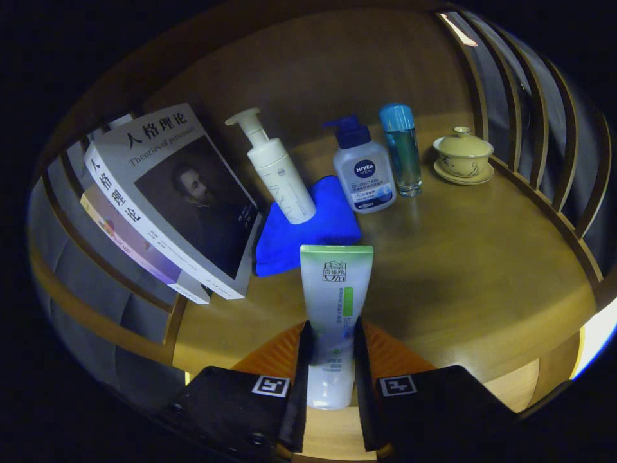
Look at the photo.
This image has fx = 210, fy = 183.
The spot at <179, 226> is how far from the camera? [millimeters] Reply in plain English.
The distance from the camera to the spot at <179, 226> is 174 mm.

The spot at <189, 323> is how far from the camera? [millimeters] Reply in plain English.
The distance from the camera to the spot at <189, 323> is 234 mm.

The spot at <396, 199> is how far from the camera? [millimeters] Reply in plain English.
The distance from the camera to the spot at <396, 199> is 247 mm.

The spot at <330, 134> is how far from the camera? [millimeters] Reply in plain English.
The distance from the camera to the spot at <330, 134> is 267 mm.

